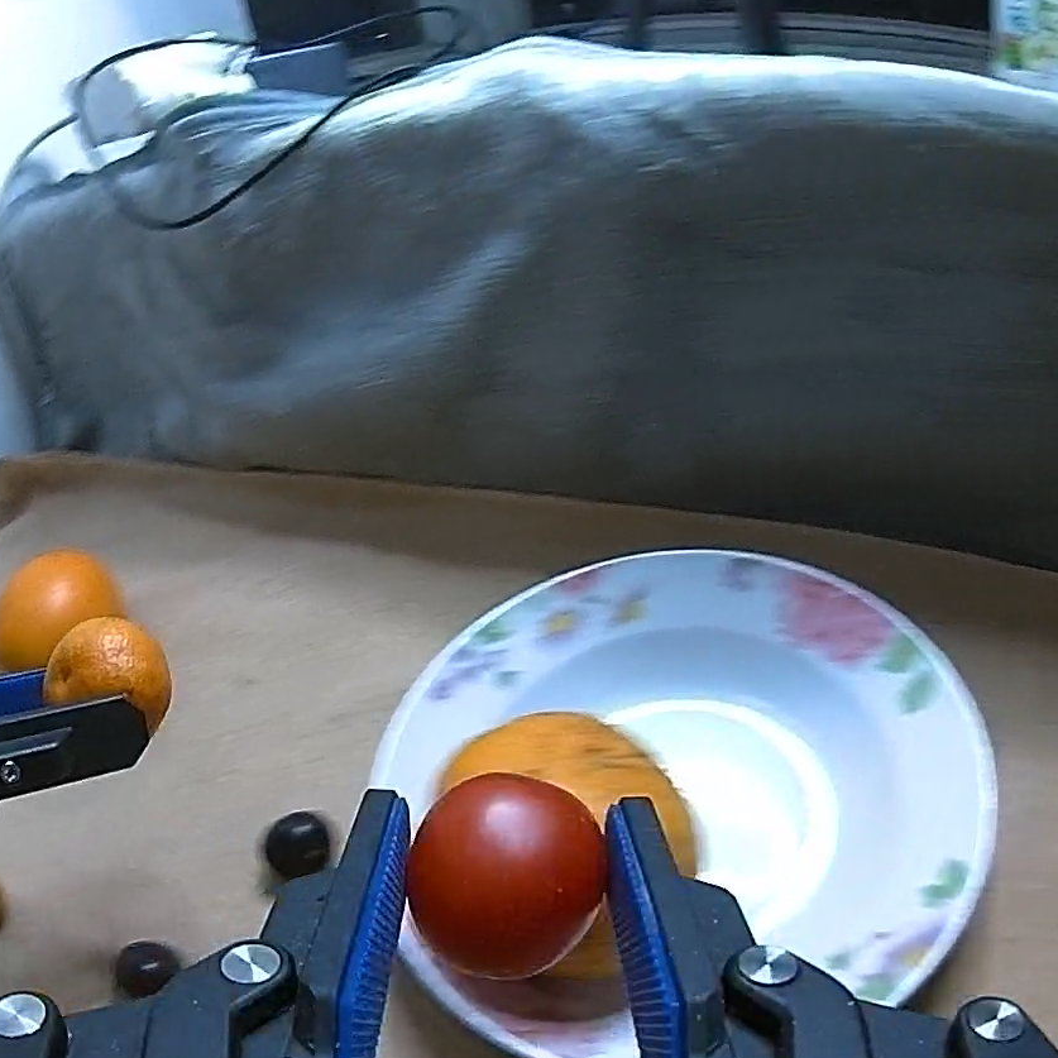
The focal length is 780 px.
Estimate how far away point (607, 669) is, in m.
0.266
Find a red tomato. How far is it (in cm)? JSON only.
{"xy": [508, 857], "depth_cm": 10.7}
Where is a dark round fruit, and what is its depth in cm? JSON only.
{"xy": [298, 839], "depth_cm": 23.2}
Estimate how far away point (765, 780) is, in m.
0.229
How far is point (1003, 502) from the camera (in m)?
0.239
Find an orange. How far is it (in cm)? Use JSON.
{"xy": [60, 589], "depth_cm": 31.2}
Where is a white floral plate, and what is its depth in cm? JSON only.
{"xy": [824, 742], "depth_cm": 22.9}
